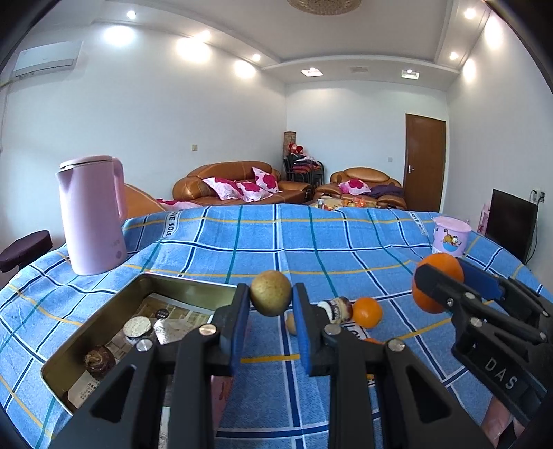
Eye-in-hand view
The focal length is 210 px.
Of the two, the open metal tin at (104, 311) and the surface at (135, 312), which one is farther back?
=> The surface at (135, 312).
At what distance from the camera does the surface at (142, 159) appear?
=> 1946 mm.
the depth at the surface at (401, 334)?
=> 194 mm.
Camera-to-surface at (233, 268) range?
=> 349 mm.
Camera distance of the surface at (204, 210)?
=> 461 mm.
